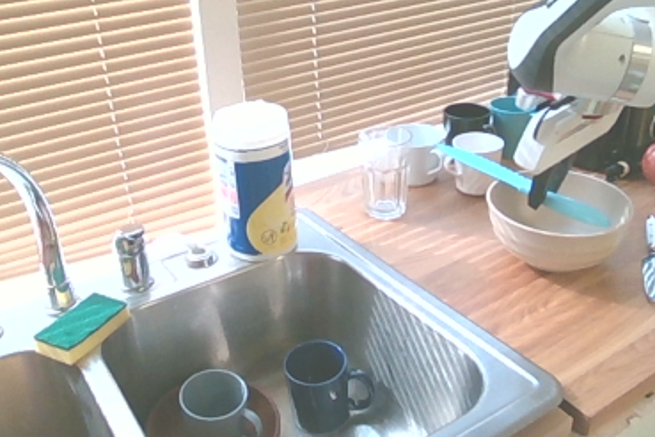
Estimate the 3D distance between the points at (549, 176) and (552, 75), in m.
0.241
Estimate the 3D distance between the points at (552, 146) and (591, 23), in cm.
23.9
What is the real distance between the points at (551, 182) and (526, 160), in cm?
10.3
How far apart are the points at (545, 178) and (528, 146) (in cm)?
10.7
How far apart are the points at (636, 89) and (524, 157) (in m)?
0.170
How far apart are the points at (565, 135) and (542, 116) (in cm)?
6.9
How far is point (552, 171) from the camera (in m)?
0.933
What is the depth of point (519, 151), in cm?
87.7
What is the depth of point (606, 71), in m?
0.731
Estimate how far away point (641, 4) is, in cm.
60.7
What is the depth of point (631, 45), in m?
0.725
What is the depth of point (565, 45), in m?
0.704
